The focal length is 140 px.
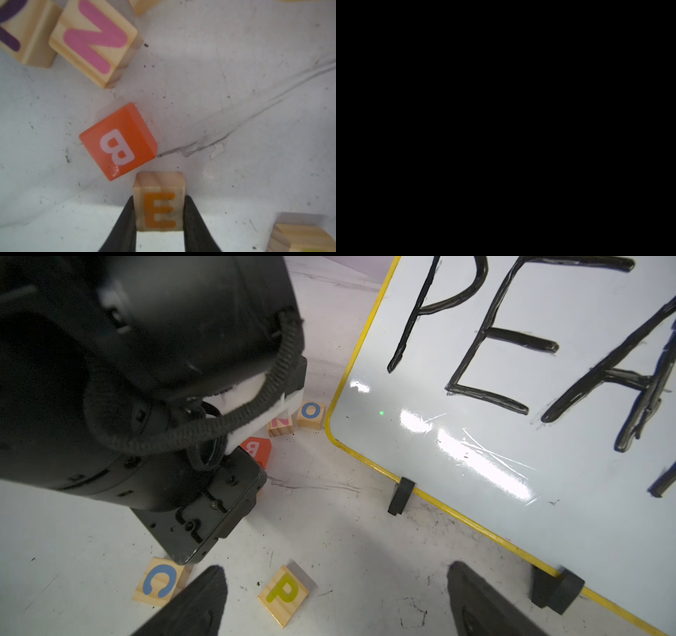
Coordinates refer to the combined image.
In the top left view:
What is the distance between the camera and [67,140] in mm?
86

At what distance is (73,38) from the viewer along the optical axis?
59 mm

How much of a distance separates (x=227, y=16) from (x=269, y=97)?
0.150ft

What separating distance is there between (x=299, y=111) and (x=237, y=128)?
1.33 inches

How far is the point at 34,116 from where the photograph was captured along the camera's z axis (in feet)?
0.270

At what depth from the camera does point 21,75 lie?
0.076m

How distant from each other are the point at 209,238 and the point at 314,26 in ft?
0.348

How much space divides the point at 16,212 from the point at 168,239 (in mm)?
116

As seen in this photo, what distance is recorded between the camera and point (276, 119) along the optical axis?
0.275ft

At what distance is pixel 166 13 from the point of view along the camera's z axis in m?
0.069

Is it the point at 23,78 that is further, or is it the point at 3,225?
the point at 3,225

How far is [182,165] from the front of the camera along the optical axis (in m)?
0.091

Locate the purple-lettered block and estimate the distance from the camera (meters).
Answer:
[9,30], 0.058 meters

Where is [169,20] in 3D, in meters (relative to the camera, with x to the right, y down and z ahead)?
(0.001, -0.049, 0.070)

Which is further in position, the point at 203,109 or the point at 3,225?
the point at 3,225

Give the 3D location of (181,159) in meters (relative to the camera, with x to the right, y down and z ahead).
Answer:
(0.008, 0.020, 0.090)

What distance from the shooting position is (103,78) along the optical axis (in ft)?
0.209

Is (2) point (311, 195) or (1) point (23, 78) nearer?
(1) point (23, 78)
